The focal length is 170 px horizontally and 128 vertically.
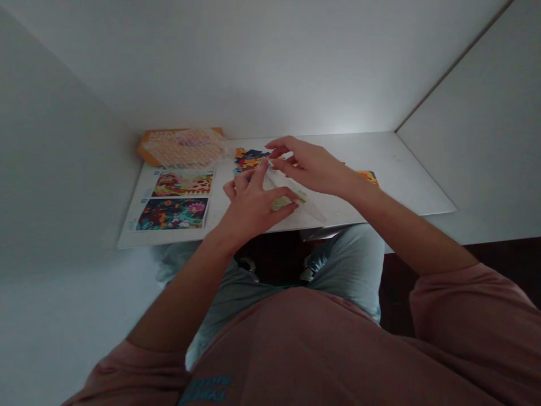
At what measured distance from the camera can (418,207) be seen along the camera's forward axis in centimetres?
47.8

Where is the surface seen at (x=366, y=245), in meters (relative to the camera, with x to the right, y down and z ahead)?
(0.282, 0.162, 0.488)

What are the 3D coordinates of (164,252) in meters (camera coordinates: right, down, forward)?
(-0.303, 0.188, 0.541)

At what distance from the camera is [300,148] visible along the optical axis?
0.235 m

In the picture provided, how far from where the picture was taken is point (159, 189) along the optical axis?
20.68 inches

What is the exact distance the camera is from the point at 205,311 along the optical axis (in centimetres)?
27.3

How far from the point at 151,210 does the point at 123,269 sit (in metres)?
0.180

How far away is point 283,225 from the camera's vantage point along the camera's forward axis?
475 mm

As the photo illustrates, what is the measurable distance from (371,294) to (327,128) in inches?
26.88

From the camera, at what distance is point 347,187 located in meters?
0.220

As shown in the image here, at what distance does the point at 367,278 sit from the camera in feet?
1.496

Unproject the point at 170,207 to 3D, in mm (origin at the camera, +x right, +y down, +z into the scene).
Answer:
(-263, 14, 490)

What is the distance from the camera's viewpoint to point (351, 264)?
48.2 centimetres

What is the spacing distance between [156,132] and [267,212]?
1.790ft

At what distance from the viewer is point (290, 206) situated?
30.1 centimetres

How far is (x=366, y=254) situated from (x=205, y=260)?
1.433 feet

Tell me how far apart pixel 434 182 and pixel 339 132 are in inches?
14.73

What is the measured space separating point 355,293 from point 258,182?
18.32 inches
